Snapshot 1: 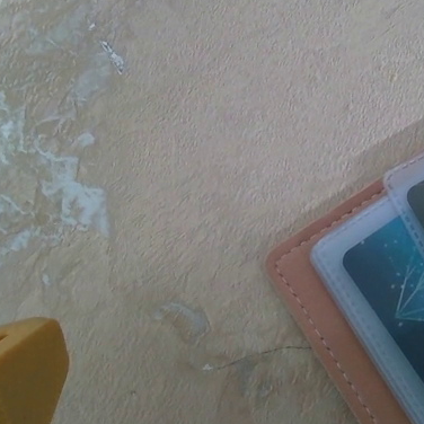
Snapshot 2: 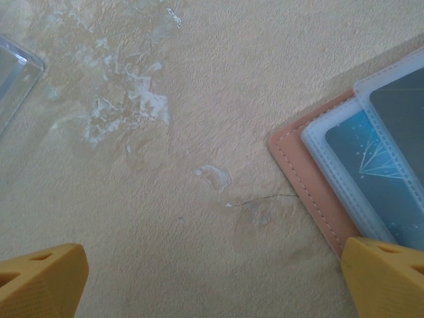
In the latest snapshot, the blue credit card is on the right.
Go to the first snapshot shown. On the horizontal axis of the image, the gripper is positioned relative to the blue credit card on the left.
